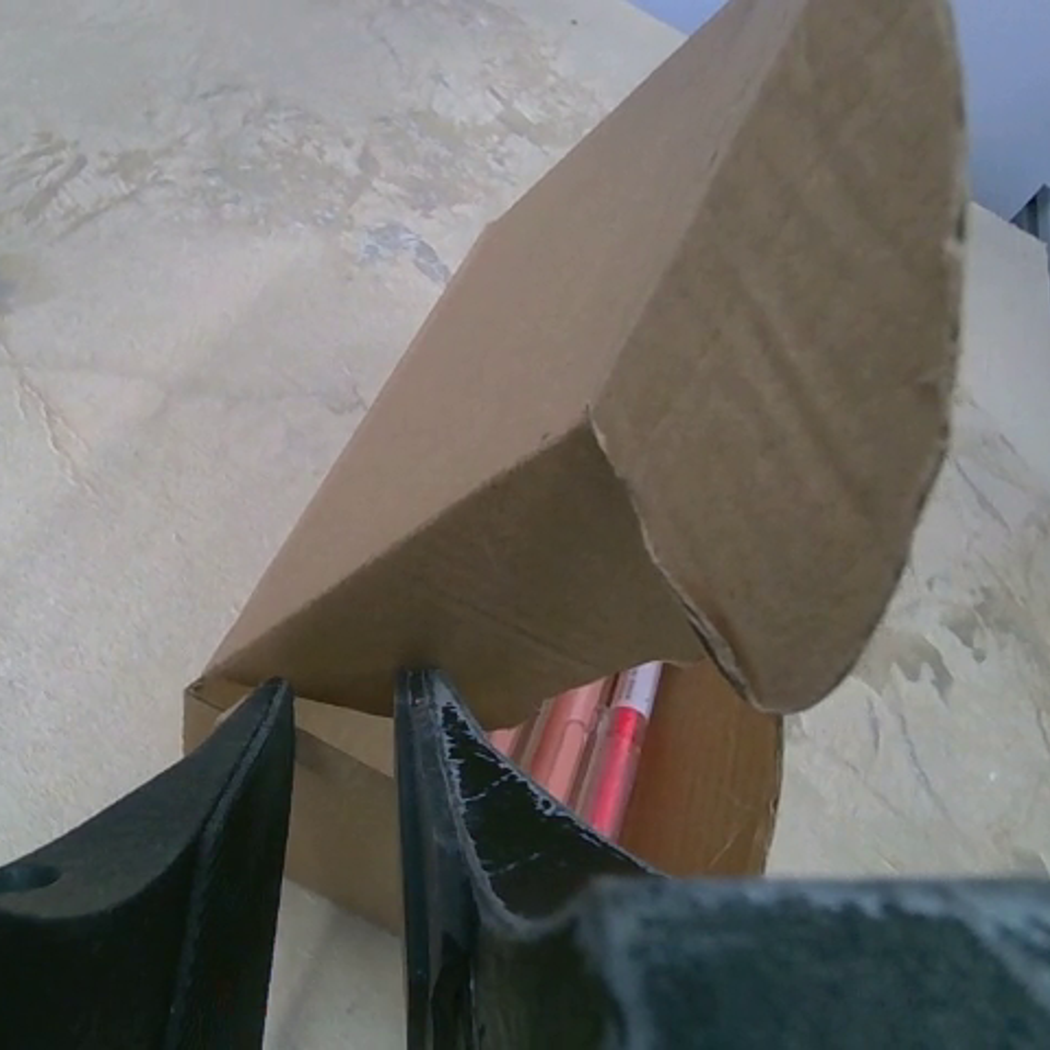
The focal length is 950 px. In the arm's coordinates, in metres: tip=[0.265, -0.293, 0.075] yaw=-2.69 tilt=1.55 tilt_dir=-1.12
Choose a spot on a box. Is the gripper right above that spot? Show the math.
Box: pixel (736, 460)
Going straight down, the gripper lands at: (357, 685)
Error right in the image ≈ 0.011 m
Error up in the image ≈ -0.025 m, ignoring height (the point only appears above the landing spot because of the viewpoint)
Image right, in the arm's axes = (cos(yaw), sin(yaw)) = (cos(-2.69), sin(-2.69)) = (-0.900, -0.436)
Image up, in the arm's axes = (-sin(yaw), cos(yaw)) = (0.436, -0.900)
Move = error right * image right + error up * image up = 0.011 * (-0.900, -0.436) + (-0.025) * (0.436, -0.900) = (-0.021, 0.018) m
New position = tip + move = (0.265, -0.293) + (-0.021, 0.018) = (0.244, -0.275) m
Length of the move = sqrt((-0.021)^2 + 0.018^2) = 0.028 m
Lined up (within 0.02 m)? 0.028 >= 0.02, so no
